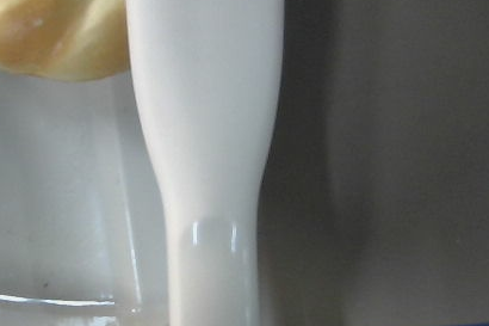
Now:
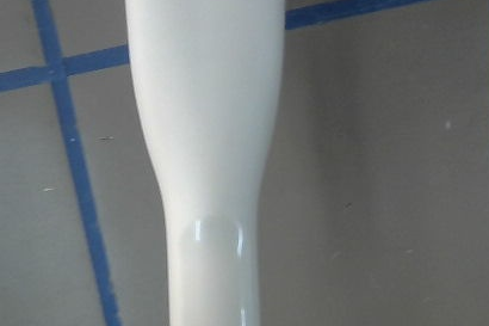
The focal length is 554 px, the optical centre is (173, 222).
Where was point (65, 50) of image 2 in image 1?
out of view
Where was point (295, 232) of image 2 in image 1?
out of view
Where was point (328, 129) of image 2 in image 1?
out of view
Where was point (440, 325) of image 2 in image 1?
out of view
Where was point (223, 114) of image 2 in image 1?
moved
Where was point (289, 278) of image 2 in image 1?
out of view
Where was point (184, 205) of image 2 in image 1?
moved
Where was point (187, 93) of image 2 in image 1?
moved
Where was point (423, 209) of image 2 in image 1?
out of view
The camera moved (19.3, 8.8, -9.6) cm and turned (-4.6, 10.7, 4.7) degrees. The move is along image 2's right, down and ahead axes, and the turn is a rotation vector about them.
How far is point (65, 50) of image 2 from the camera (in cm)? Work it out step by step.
Same point in image 1: out of view, so can't triangulate
Depth by eye: about 30.2 cm
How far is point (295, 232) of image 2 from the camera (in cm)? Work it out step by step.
Same point in image 1: out of view, so can't triangulate
Depth by eye: about 33.0 cm
